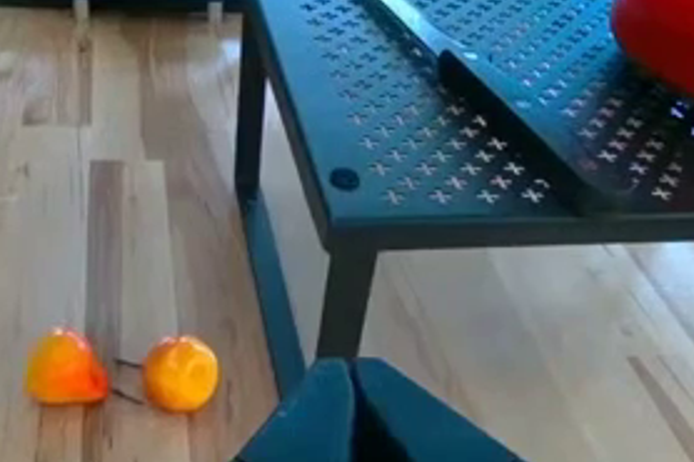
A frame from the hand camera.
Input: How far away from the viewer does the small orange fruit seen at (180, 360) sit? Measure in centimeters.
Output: 34.2 centimetres.
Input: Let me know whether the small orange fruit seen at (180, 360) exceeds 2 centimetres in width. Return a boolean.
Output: True
